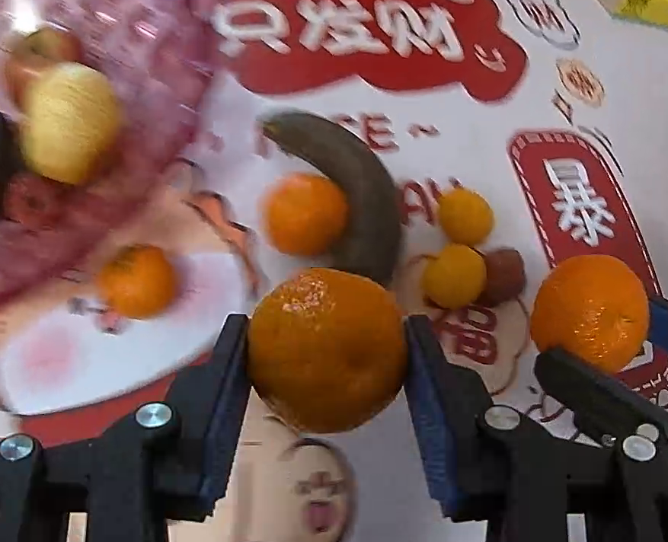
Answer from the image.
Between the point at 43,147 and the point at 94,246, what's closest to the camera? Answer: The point at 94,246, by the look of it.
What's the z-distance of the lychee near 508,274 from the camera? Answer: 24.8 centimeters from the camera.
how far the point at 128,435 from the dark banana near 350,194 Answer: About 19.9 centimeters, straight-line.
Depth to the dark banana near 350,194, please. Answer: That's 25.5 centimeters.
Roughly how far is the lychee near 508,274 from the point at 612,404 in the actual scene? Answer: My estimate is 13.5 centimeters.
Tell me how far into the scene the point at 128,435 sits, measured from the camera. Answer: 7.5 centimeters.
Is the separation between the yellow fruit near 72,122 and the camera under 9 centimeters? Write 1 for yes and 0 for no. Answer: 0
